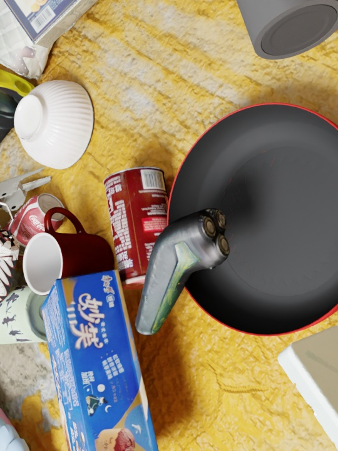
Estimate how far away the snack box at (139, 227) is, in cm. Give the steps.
Endpoints: (123, 170), (141, 284)
Actual size ≈ 12.6 cm
Size in the image = √((141 − 123)² + (284 − 170)²) = 115 px
Focal length ≈ 570 px
Distance from the camera = focal length × actual size ÷ size in the image = 570 × 12.6 ÷ 115 = 62.5 cm
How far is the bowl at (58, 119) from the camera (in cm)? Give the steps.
Endpoints: (53, 80), (54, 168)
Actual size ≈ 11.5 cm
Size in the image = √((54 − 53)² + (168 − 80)²) = 88 px
Distance from the camera = focal length × actual size ÷ size in the image = 570 × 11.5 ÷ 88 = 74.5 cm
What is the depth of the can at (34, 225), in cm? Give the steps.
Endpoints: (12, 235), (61, 201)
Actual size ≈ 8.0 cm
Size in the image = √((61 − 12)² + (235 − 201)²) = 60 px
Distance from the camera = focal length × actual size ÷ size in the image = 570 × 8.0 ÷ 60 = 76.0 cm
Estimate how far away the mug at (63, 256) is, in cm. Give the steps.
Endpoints: (24, 276), (109, 244)
Actual size ≈ 11.0 cm
Size in the image = √((109 − 24)² + (276 − 244)²) = 91 px
Distance from the camera = focal length × actual size ÷ size in the image = 570 × 11.0 ÷ 91 = 68.9 cm
